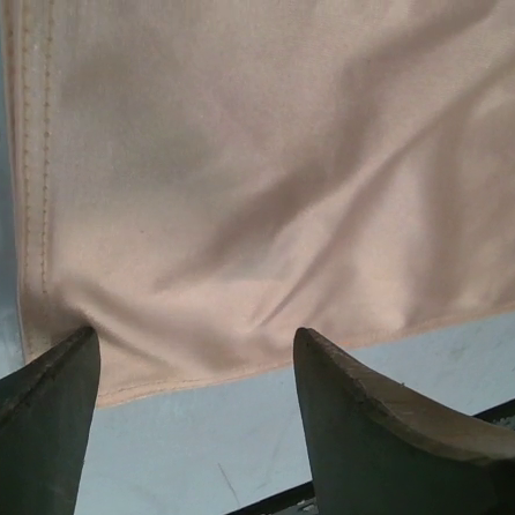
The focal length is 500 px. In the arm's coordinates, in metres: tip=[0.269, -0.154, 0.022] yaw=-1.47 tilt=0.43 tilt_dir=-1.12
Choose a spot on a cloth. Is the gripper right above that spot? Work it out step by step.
Cloth: pixel (370, 170)
Spot straight below the gripper: (175, 308)
Error right in the image ≈ 0.065 m
Error up in the image ≈ 0.036 m
Image right, in the arm's axes = (cos(yaw), sin(yaw)) = (cos(-1.47), sin(-1.47)) = (0.101, -0.995)
Image up, in the arm's axes = (-sin(yaw), cos(yaw)) = (0.995, 0.101)
Move = error right * image right + error up * image up = 0.065 * (0.101, -0.995) + 0.036 * (0.995, 0.101) = (0.042, -0.061) m
New position = tip + move = (0.269, -0.154) + (0.042, -0.061) = (0.311, -0.215) m
Length of the move = sqrt(0.042^2 + (-0.061)^2) = 0.074 m
Lined up (within 0.02 m)? 0.074 >= 0.02, so no
